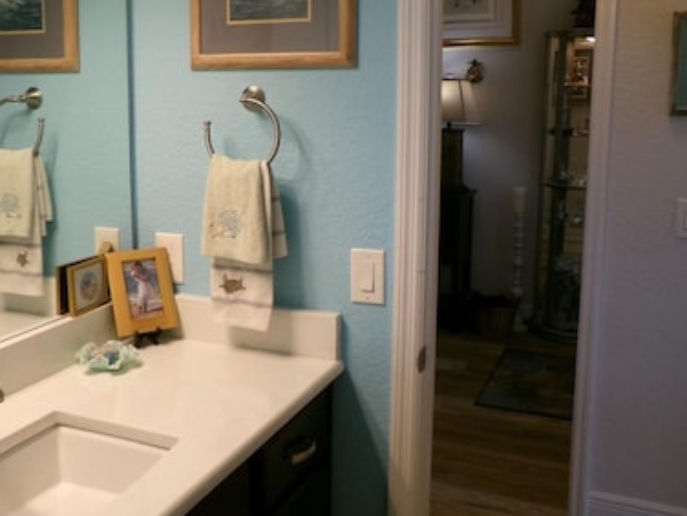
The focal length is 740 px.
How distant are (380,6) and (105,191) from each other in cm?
78

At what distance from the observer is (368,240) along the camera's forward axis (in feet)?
5.36

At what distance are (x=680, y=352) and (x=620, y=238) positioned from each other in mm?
399

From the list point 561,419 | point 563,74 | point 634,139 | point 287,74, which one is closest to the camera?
point 287,74

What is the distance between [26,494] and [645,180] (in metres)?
1.96

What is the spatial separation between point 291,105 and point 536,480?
1957 mm

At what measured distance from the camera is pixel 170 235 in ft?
5.91

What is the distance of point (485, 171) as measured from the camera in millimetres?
4815

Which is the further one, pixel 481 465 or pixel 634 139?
pixel 481 465

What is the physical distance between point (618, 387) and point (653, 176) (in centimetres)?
70

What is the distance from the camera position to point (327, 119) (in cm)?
161

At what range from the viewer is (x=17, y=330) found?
1.55 m

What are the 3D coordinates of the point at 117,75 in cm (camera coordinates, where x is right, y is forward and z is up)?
(-54, 171, 43)

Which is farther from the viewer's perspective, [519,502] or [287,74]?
[519,502]

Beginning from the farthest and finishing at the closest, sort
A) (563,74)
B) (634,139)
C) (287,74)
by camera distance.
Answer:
(563,74), (634,139), (287,74)

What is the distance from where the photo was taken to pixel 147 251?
1772 mm

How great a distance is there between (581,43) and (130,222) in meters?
3.21

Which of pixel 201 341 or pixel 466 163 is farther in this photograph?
pixel 466 163

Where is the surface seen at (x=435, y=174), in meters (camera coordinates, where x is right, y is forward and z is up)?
(0.20, 1.61, 0.18)

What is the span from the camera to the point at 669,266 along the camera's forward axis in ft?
7.94

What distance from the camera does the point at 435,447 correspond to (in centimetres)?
320

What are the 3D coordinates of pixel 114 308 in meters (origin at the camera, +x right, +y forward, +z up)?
(-0.54, 1.75, -0.12)

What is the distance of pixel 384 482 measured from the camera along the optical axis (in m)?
1.73
